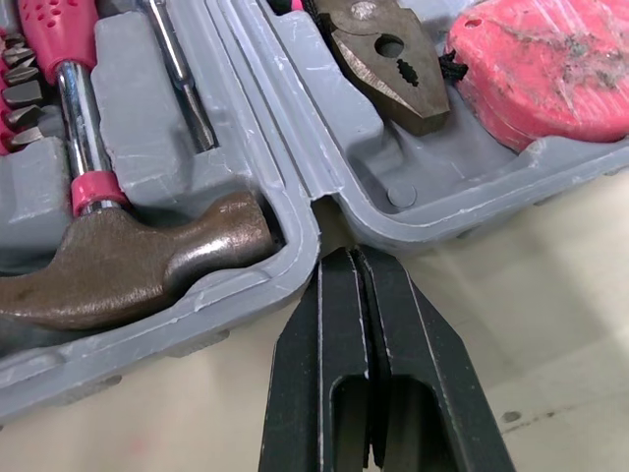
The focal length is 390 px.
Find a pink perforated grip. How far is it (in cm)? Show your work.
Position in the image: (57, 27)
Opposite edges: (28, 42), (93, 42)
Size in the image = 93 - 28 = 65 px
True size ≈ 1.9 cm
Distance from the camera = focal length × true size / size in the image = 390 × 1.9 / 65 = 11.4 cm
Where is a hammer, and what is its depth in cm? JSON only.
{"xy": [116, 270], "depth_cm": 8.4}
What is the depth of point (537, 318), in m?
0.100
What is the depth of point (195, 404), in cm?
9.2
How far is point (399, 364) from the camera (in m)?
0.058
